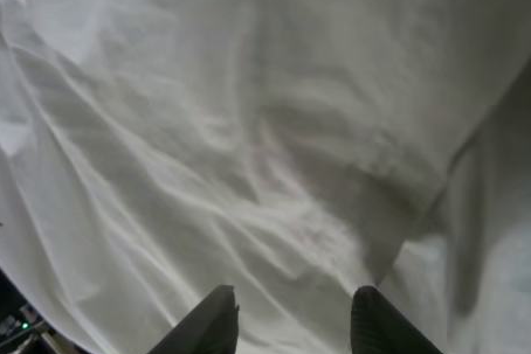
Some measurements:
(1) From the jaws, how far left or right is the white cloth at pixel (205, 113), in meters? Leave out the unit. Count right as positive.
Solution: -0.029
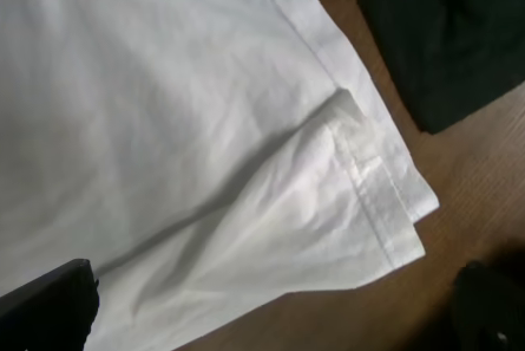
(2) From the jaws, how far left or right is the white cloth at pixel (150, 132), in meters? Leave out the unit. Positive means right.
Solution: -0.075
